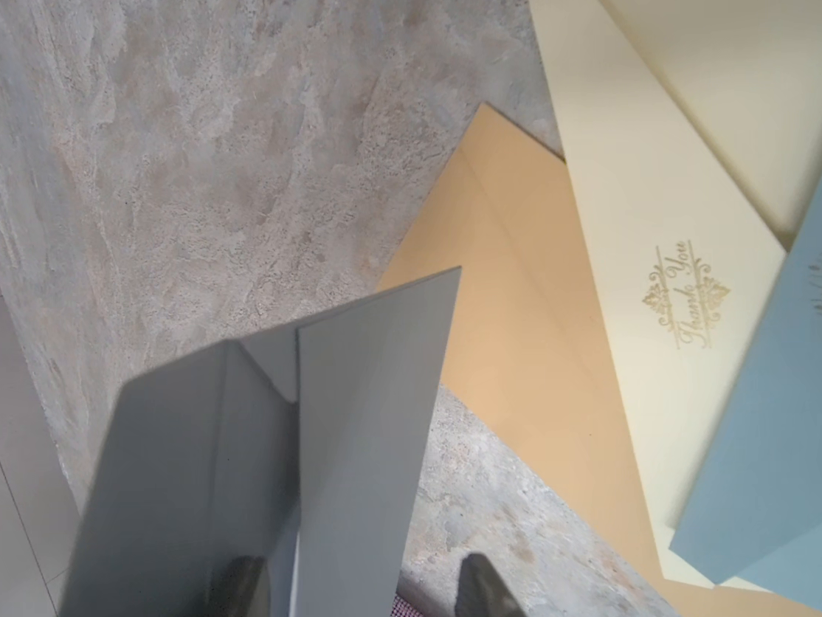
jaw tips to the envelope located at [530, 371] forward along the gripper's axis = 122 mm.
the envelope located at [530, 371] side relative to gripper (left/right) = Right.
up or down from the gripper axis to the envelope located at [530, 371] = Down.
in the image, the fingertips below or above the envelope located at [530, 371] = Below.
